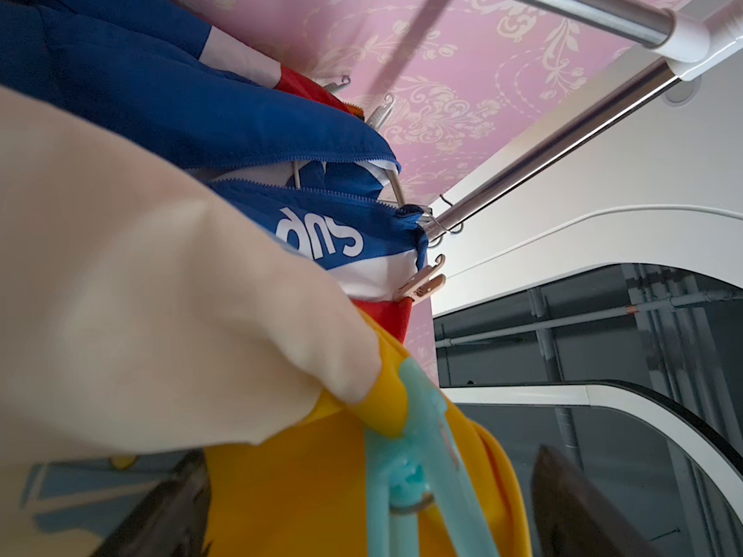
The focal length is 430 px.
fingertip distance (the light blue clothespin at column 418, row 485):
1 cm
